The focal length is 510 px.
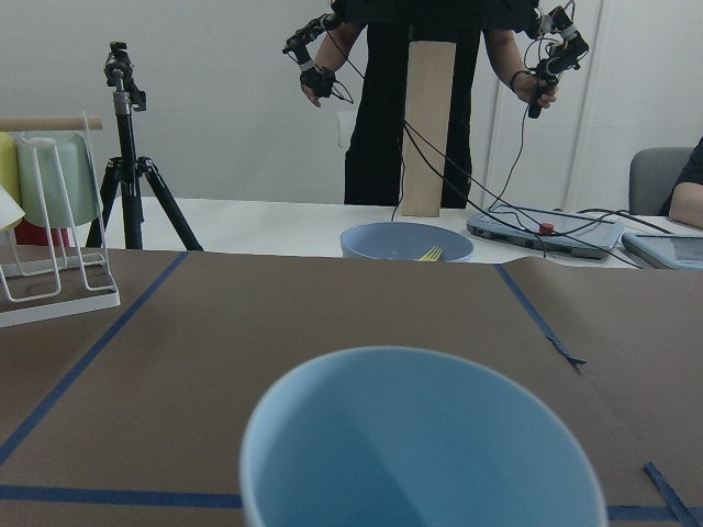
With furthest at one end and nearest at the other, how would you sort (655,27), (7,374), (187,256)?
(655,27) > (187,256) > (7,374)

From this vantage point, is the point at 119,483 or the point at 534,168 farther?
the point at 534,168

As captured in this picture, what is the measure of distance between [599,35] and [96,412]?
264.8 cm

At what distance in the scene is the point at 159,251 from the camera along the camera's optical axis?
644 millimetres

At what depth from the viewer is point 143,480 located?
296 mm

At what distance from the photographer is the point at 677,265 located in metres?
0.90

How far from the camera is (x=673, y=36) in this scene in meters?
2.35

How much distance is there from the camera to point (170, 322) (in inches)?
18.67

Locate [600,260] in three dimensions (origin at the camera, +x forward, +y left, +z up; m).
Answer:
(0.986, -0.479, 0.011)

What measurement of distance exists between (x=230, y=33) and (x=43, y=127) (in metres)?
2.00

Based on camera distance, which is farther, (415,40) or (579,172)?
(579,172)

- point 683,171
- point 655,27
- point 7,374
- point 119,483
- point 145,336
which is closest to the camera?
point 119,483

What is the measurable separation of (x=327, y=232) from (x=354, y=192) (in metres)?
0.58

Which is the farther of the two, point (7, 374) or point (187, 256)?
point (187, 256)

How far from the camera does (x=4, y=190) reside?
0.44m

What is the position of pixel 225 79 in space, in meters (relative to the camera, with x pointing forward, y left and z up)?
(2.309, 0.571, 0.846)

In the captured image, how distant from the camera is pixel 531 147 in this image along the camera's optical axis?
8.196 ft

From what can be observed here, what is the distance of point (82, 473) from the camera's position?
0.30 meters

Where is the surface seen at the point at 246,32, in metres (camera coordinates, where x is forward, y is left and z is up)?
(2.244, 0.463, 1.030)

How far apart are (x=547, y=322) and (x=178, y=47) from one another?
7.336ft

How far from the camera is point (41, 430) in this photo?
0.33 m

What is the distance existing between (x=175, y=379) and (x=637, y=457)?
12.92 inches

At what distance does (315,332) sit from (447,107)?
2.787 ft
